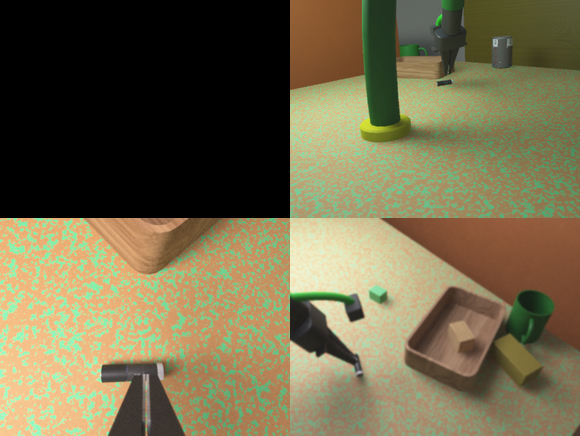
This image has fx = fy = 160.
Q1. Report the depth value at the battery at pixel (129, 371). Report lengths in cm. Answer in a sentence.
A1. From where the picture was taken, the battery at pixel (129, 371) is about 12.6 centimeters away.

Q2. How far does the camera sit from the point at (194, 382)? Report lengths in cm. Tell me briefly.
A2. The depth of the point at (194, 382) is 14.4 centimeters.

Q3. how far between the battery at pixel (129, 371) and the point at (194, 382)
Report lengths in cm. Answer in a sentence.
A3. Measured in 3D, the distance from the battery at pixel (129, 371) to the point at (194, 382) is 6.1 centimeters.

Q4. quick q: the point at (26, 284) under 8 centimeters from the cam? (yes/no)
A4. no

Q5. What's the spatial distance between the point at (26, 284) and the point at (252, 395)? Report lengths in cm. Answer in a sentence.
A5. The distance from the point at (26, 284) to the point at (252, 395) is 23.0 centimeters.

